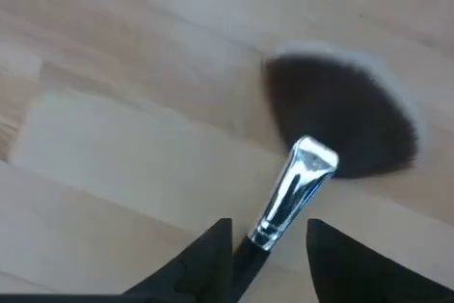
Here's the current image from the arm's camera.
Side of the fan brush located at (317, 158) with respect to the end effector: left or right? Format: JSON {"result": "right"}
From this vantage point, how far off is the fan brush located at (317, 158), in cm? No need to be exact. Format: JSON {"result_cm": 12}
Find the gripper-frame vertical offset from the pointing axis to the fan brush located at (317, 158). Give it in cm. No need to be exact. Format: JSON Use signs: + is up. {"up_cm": 2}
